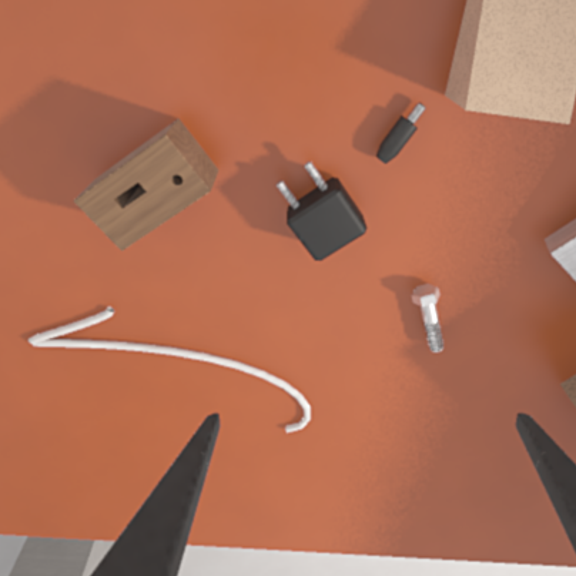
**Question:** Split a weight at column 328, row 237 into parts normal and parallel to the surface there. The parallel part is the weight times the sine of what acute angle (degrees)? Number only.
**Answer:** 0

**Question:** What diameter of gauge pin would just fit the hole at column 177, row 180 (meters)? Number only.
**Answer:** 0.006

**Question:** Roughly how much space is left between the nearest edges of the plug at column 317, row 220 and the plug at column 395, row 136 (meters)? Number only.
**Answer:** 0.024

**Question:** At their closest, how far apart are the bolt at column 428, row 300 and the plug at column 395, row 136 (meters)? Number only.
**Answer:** 0.088

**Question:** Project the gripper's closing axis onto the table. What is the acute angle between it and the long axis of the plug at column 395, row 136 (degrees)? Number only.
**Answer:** 55

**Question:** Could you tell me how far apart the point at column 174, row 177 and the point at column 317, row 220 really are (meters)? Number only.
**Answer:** 0.078

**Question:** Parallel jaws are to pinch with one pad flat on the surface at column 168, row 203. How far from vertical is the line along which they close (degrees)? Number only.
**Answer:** 0

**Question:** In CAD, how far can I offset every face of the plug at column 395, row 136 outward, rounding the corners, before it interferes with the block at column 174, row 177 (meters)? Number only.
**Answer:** 0.089

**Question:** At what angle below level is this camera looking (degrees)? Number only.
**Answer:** 60

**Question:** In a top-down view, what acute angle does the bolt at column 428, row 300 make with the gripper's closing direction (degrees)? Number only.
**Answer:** 75

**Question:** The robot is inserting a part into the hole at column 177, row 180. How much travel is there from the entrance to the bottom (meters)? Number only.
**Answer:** 0.010

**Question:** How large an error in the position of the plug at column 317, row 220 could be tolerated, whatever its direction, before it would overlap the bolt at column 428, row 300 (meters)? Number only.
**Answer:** 0.061

